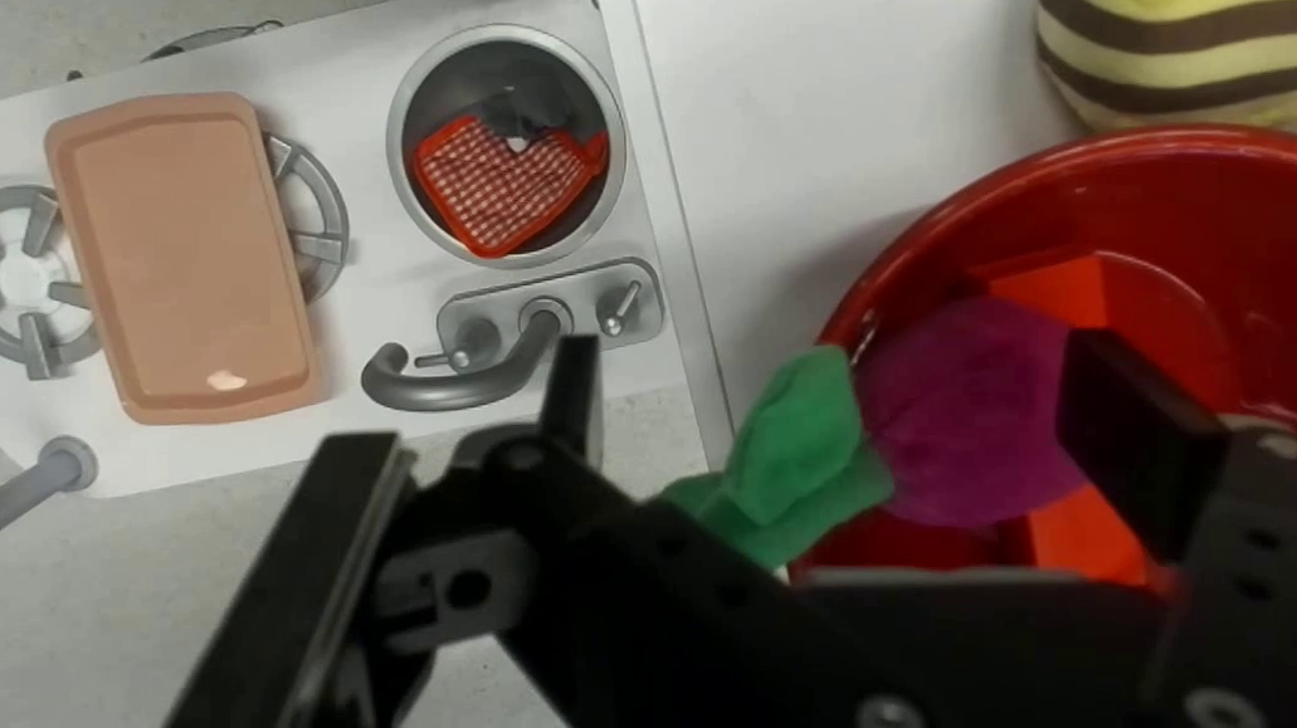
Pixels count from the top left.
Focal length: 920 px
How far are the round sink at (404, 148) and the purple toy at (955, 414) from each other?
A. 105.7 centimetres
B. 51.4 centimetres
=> B. 51.4 centimetres
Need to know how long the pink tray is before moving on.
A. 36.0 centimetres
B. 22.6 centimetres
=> B. 22.6 centimetres
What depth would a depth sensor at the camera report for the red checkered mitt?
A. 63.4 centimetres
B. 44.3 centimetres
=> A. 63.4 centimetres
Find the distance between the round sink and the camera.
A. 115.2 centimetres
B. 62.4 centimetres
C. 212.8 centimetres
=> B. 62.4 centimetres
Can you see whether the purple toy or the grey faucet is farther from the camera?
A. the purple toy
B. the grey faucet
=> B. the grey faucet
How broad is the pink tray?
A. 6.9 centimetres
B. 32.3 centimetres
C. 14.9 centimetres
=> C. 14.9 centimetres
